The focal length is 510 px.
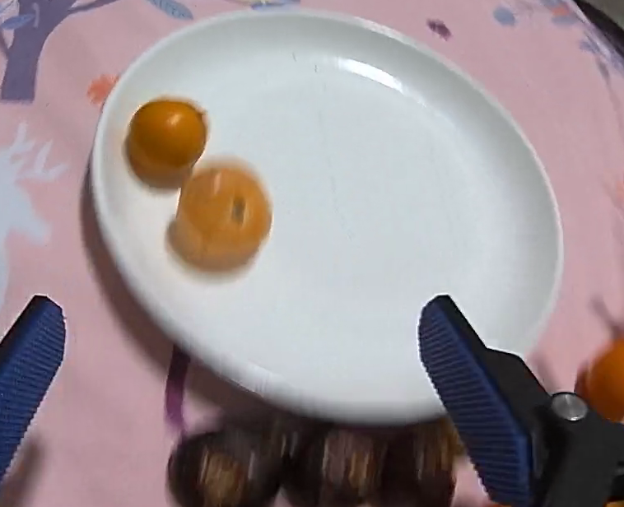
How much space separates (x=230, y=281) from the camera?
0.759ft

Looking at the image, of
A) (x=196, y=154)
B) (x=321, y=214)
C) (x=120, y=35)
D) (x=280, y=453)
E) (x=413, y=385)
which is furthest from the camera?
(x=120, y=35)

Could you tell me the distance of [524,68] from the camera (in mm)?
427

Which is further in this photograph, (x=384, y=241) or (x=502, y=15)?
(x=502, y=15)

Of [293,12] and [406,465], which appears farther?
[293,12]

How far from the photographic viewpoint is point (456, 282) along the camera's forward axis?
26.8cm

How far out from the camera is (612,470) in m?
0.064

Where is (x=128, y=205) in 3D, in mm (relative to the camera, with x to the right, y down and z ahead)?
(-84, -21, 220)

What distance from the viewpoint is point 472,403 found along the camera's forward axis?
9.2 centimetres

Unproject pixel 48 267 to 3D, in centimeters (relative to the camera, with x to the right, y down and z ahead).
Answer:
(-12.1, 1.0, 21.3)

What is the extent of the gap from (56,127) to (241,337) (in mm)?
161

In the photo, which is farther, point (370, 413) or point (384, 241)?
point (384, 241)

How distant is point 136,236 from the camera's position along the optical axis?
21.2 cm

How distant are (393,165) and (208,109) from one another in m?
0.115

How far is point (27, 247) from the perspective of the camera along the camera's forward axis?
21.3 cm

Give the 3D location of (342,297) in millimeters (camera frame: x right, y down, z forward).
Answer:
(15, 21, 246)

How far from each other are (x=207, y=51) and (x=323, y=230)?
0.130m

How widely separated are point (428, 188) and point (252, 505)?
0.204 metres

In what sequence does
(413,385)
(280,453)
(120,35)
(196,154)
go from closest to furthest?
(280,453)
(413,385)
(196,154)
(120,35)

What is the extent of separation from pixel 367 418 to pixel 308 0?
34.1 cm

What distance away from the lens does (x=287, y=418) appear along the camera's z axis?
20.5 cm

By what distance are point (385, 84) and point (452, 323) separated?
264 mm

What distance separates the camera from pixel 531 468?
0.235 feet
